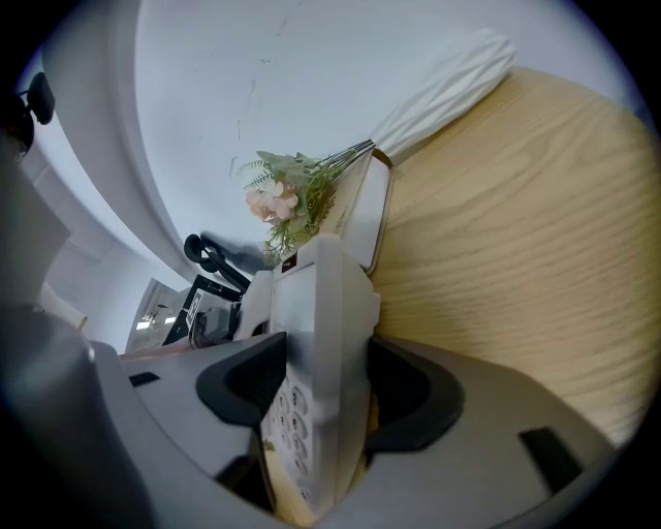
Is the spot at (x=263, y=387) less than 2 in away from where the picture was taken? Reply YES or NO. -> NO
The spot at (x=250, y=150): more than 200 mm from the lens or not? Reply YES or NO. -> YES
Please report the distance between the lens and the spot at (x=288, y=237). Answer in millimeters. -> 220 mm
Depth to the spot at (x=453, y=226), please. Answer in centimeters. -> 9.6 cm
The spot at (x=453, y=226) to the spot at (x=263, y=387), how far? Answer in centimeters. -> 15.8 cm
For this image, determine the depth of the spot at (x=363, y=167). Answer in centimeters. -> 16.4 cm
